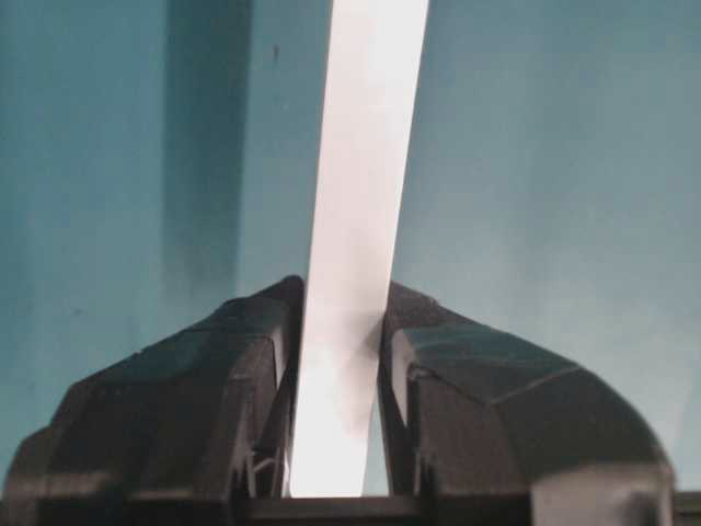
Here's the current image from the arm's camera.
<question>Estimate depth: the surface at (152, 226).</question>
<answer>287 mm, roughly.</answer>
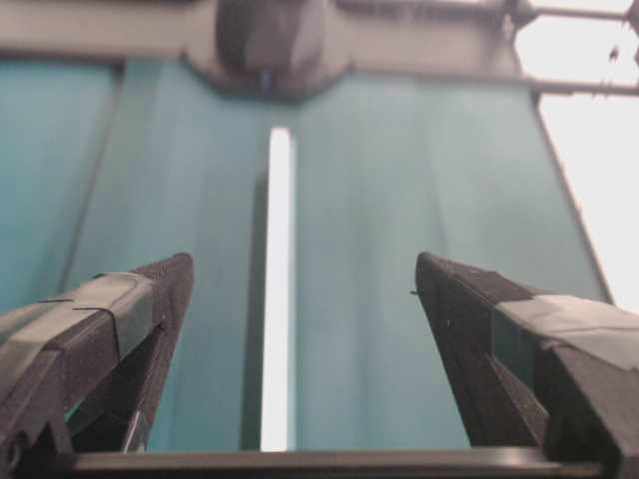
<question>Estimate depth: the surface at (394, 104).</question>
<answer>676 mm, roughly.</answer>
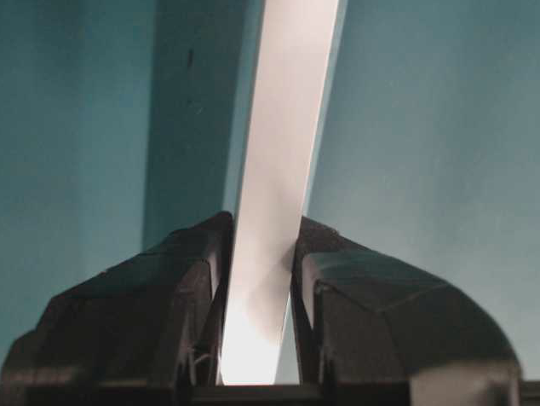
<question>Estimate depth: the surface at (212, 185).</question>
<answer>216 mm, roughly.</answer>
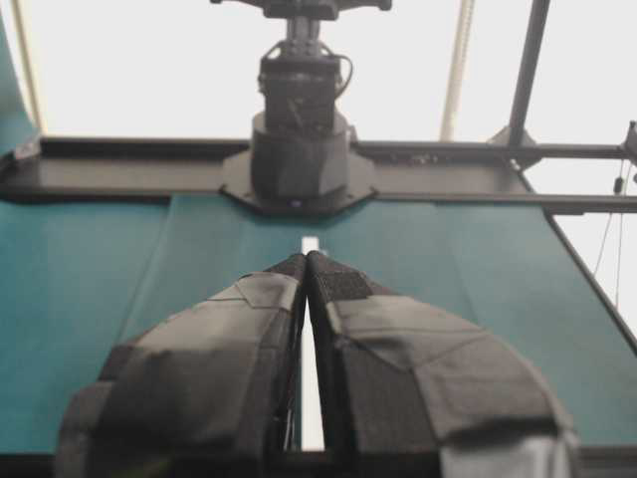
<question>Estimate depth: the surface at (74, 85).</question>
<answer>1426 mm, roughly.</answer>
